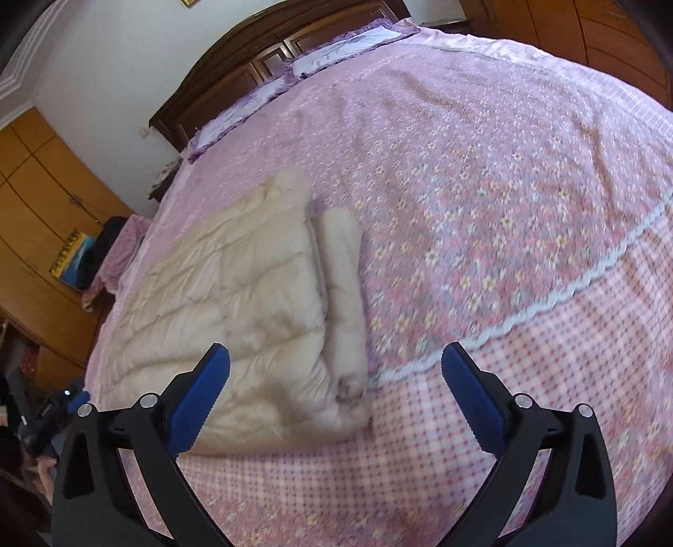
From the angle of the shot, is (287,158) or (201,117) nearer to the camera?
(287,158)

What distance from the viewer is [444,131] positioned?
0.849 feet

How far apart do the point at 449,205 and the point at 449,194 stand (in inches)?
0.54

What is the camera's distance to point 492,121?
0.23 metres

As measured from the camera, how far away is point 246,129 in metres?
0.90

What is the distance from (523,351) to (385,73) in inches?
28.66

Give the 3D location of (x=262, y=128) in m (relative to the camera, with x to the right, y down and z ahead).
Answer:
(-0.240, -0.487, 0.738)

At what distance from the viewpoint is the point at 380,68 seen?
58.7 cm

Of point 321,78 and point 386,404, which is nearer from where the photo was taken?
point 386,404

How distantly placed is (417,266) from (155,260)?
2.264ft

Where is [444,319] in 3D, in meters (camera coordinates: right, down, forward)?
(0.069, 0.027, 0.151)

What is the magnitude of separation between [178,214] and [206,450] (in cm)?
76.6

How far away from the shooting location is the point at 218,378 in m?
0.09

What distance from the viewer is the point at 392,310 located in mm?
174

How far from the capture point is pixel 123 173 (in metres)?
1.63

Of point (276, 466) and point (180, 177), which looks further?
point (180, 177)

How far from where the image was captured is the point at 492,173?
191 millimetres
